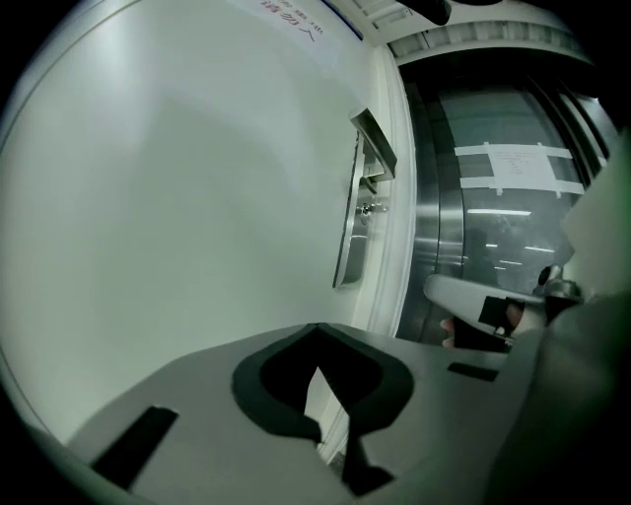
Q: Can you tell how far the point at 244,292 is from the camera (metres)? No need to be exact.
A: Looking through the camera, the point at 244,292 is about 0.13 m away.
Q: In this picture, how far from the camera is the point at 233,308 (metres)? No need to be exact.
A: The estimated depth of the point at 233,308 from the camera is 0.13 m.
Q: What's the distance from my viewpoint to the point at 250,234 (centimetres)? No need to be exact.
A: From the lens, the point at 250,234 is about 13 cm away.
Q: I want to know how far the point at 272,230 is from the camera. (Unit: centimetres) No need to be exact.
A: The point at 272,230 appears at a camera distance of 15 cm.
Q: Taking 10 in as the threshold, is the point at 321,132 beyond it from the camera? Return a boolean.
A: false
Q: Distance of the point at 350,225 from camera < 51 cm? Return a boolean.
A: true
